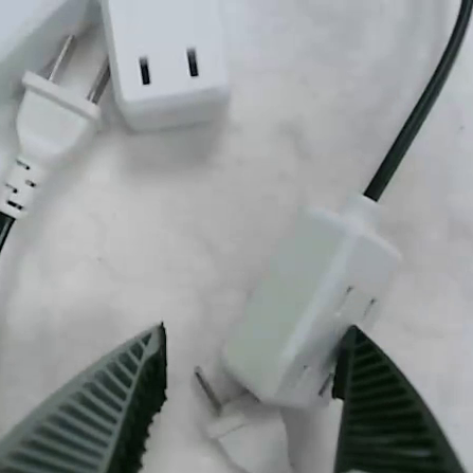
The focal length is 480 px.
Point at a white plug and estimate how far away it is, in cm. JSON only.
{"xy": [326, 283], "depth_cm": 11.5}
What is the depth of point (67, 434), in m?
0.092
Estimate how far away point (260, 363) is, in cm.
11.9
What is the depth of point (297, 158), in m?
0.126
